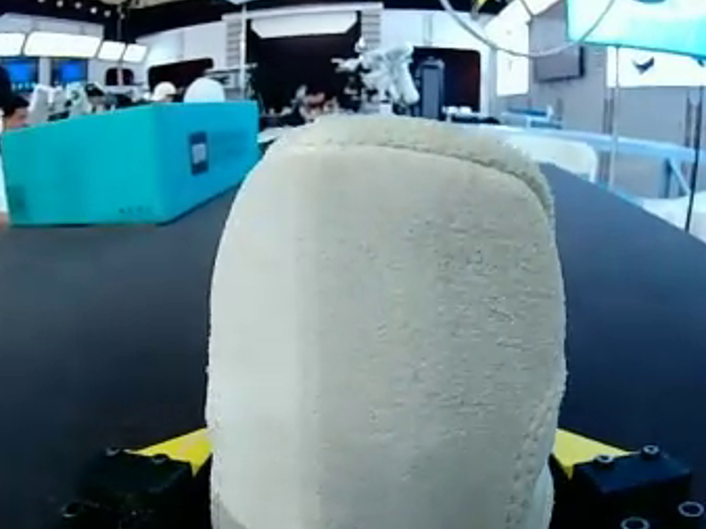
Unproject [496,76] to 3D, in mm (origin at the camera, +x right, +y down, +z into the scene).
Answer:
(2149, -2879, 6067)

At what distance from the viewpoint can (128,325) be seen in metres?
0.259

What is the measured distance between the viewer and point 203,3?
6.242 m

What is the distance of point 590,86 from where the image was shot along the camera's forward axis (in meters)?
4.513

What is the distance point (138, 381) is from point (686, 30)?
180.9cm

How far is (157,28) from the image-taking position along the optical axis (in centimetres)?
640.1

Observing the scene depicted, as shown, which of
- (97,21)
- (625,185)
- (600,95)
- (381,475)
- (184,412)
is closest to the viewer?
(381,475)

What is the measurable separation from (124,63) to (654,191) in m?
7.771

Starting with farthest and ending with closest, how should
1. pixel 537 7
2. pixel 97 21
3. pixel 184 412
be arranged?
pixel 97 21
pixel 537 7
pixel 184 412

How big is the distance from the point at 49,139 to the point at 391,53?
2985mm

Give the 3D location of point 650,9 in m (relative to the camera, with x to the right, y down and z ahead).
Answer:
(1.078, -0.947, 1.151)

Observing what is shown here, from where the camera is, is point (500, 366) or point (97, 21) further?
point (97, 21)

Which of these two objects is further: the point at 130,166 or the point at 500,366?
the point at 130,166

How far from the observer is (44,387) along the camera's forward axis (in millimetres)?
188

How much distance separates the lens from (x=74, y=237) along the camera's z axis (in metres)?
0.445

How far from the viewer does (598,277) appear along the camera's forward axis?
0.322 meters

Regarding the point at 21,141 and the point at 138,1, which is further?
the point at 138,1

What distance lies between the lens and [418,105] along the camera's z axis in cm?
353.8

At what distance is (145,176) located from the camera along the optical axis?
18.33 inches

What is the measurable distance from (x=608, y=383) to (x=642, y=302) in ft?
0.406

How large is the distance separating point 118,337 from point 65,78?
771.5 cm

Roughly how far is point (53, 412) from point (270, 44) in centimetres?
657.8

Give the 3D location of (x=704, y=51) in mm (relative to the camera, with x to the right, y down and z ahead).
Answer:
(1237, -765, 1060)
